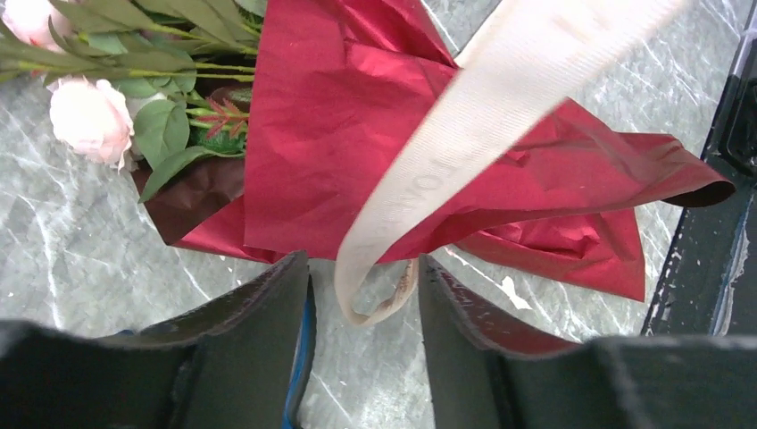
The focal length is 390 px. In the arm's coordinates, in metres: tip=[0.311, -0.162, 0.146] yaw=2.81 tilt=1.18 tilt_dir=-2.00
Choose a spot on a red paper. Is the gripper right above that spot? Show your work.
Red paper: pixel (355, 66)
Going straight down, the gripper lands at: (326, 293)
Gap right in the picture ≈ 0.004 m
Gap up in the picture ≈ 0.136 m
Picture right, in the arm's axes = (cos(yaw), sin(yaw)) = (cos(2.81), sin(2.81)) = (-0.946, 0.326)
Picture up, in the arm's axes = (-sin(yaw), cos(yaw)) = (-0.326, -0.946)
Move = gap right × picture right + gap up × picture up = 0.004 × (-0.946, 0.326) + 0.136 × (-0.326, -0.946) = (-0.048, -0.127) m
New position = tip + move = (0.311, -0.162) + (-0.048, -0.127) = (0.263, -0.289) m
Distance to move = √((-0.048)² + (-0.127)²) = 0.136 m
Lined up (within 0.02 m)? 0.136 ≥ 0.02, so no
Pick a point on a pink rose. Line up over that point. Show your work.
Pink rose: pixel (93, 125)
Going straight down, the gripper lands at: (326, 293)
Gap right in the picture ≈ -0.140 m
Gap up in the picture ≈ 0.082 m
Picture right, in the arm's axes = (cos(yaw), sin(yaw)) = (cos(2.81), sin(2.81)) = (-0.946, 0.326)
Picture up, in the arm's axes = (-sin(yaw), cos(yaw)) = (-0.326, -0.946)
Move = gap right × picture right + gap up × picture up = -0.140 × (-0.946, 0.326) + 0.082 × (-0.326, -0.946) = (0.106, -0.123) m
New position = tip + move = (0.311, -0.162) + (0.106, -0.123) = (0.417, -0.285) m
Distance to move = √(0.106² + (-0.123)²) = 0.162 m
Already lined up (within 0.02 m)? 0.162 ≥ 0.02, so no
